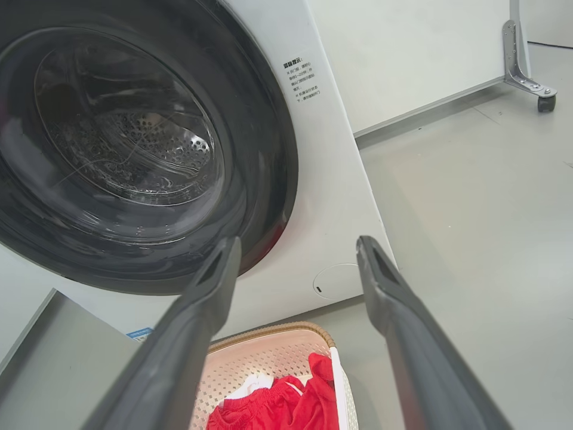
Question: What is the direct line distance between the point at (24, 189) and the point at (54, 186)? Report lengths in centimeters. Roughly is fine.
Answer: 4 cm or so.

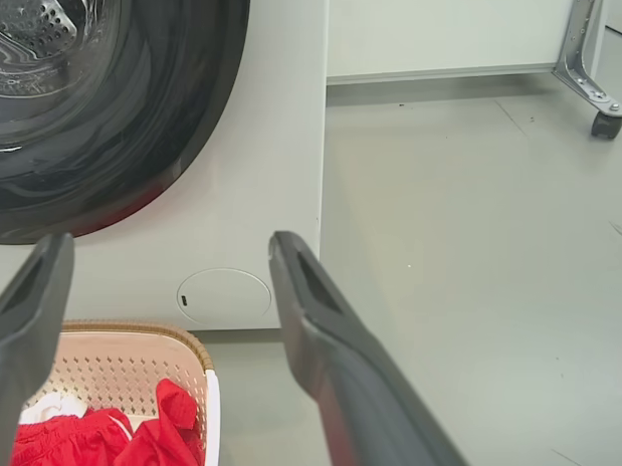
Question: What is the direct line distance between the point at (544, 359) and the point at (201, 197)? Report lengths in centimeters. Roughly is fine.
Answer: 44 cm or so.

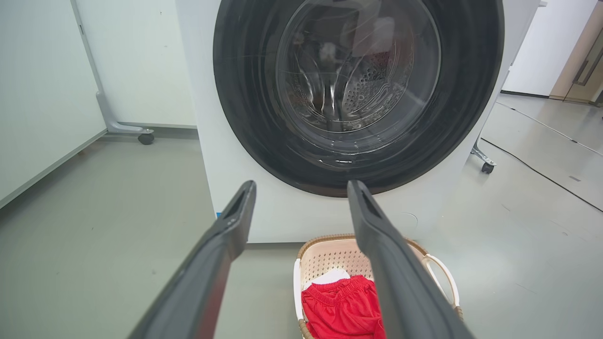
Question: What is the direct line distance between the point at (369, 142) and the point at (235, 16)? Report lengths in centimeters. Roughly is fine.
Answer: 34 cm or so.

